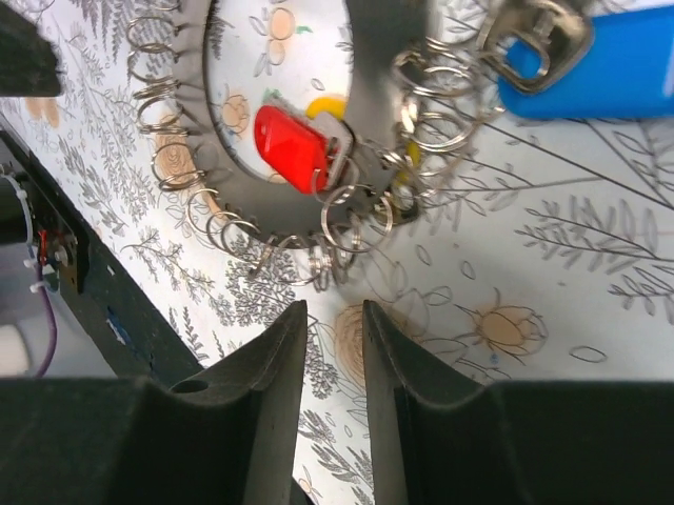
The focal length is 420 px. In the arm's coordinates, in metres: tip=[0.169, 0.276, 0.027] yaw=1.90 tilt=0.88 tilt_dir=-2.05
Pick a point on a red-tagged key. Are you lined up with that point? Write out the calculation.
Red-tagged key: pixel (289, 144)
Where the gripper would land if lowered straight down: (359, 298)
Offset right in the picture ≈ -0.025 m
Offset up in the picture ≈ 0.057 m
Picture right, in the arm's axes = (cos(yaw), sin(yaw)) = (cos(1.90), sin(1.90)) = (-0.323, 0.946)
Picture up, in the arm's axes = (-sin(yaw), cos(yaw)) = (-0.946, -0.323)
Move = offset right × picture right + offset up × picture up = -0.025 × (-0.323, 0.946) + 0.057 × (-0.946, -0.323) = (-0.046, -0.042) m
New position = tip + move = (0.169, 0.276) + (-0.046, -0.042) = (0.123, 0.234) m
Length of the move = √((-0.046)² + (-0.042)²) = 0.062 m
Lined up (within 0.02 m)? 0.062 ≥ 0.02, so no
